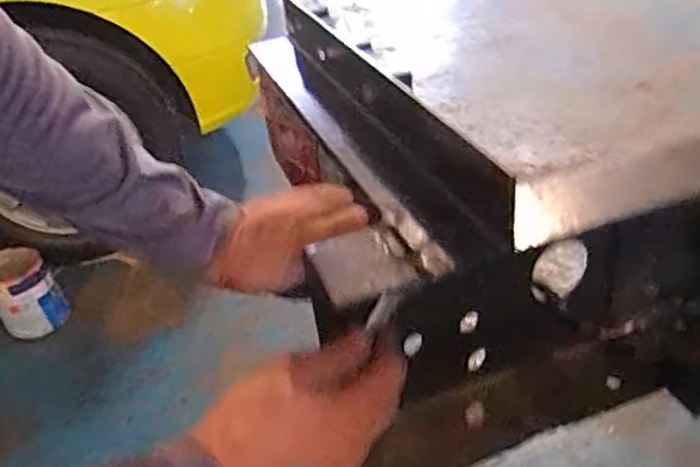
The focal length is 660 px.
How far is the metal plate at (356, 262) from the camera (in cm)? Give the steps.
Edges: (311, 281), (404, 249)
Real size ≈ 5.4 cm
Apparent size = √((404 − 311)² + (281 − 249)²) = 98 px
Distance from the camera = focal length × real size / apparent size = 660 × 5.4 / 98 = 36.4 cm
